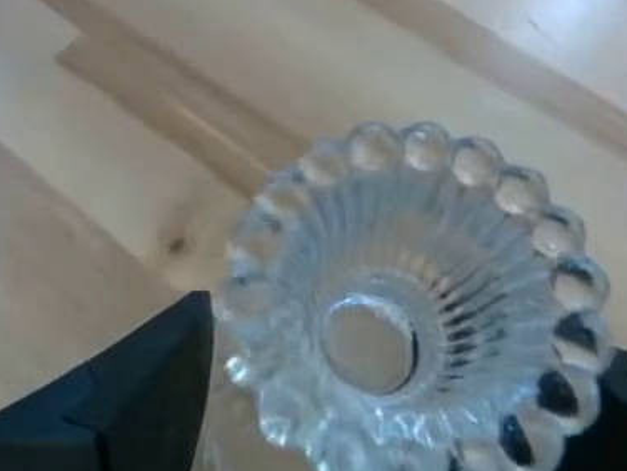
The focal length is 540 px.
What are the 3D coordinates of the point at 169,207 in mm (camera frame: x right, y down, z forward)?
(-41, -8, 153)

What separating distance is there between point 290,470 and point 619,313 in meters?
0.099

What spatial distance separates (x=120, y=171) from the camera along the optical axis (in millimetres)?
156

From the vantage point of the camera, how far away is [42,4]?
0.177 m

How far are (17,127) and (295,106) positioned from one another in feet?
0.277

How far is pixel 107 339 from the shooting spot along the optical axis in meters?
0.139

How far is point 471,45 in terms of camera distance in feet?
0.586

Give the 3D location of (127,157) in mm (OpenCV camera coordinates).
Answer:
(-55, -23, 158)

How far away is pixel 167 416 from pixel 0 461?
0.126 ft

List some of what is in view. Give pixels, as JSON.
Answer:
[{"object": "clear glass candle holder", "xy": [404, 331]}]

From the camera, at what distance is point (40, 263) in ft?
0.478

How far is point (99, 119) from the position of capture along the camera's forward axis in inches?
6.36

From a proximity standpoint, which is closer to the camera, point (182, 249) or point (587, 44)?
point (182, 249)

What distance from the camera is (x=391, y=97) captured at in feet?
0.558

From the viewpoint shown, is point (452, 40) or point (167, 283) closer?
point (167, 283)

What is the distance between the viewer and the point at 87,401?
6.3cm

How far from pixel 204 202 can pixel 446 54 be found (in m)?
0.092
